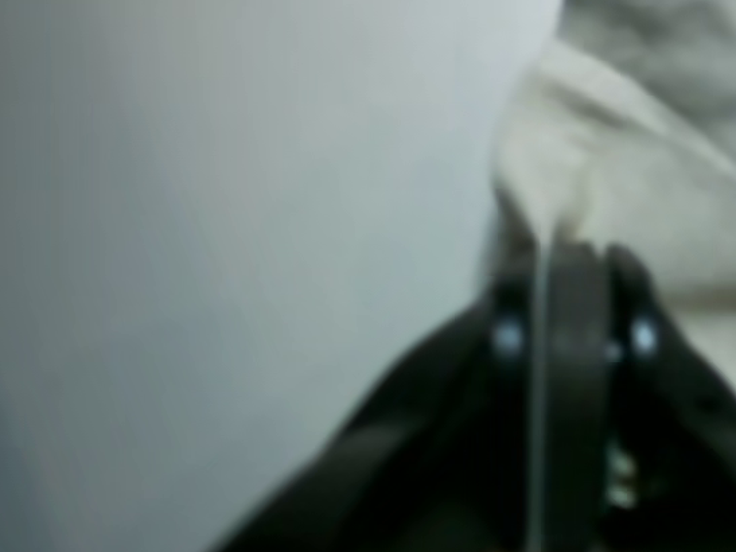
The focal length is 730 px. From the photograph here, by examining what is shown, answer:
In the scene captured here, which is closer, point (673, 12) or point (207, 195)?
point (673, 12)

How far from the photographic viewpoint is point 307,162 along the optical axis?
16.4 centimetres

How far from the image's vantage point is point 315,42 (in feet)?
0.543

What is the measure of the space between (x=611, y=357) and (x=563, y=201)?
0.045m

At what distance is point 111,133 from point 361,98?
58mm

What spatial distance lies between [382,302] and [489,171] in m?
0.035

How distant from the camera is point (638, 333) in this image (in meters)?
0.094

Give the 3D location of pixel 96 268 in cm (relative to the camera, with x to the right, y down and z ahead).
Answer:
(-5.7, -0.1, 18.1)

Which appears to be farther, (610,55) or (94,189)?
(94,189)

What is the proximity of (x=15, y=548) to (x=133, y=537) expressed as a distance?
3.0cm

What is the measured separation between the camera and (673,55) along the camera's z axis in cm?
12.9

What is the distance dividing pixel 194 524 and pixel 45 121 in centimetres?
9.5

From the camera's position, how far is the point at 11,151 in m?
0.191

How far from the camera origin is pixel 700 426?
76 millimetres

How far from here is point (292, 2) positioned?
0.551 feet

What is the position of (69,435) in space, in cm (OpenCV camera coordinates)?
(-6.3, 3.6, 18.0)

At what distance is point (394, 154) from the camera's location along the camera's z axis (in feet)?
0.515

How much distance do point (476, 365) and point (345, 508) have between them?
0.101 ft

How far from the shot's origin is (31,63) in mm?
191

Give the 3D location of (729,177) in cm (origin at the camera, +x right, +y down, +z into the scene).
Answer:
(6.6, -1.9, 12.5)
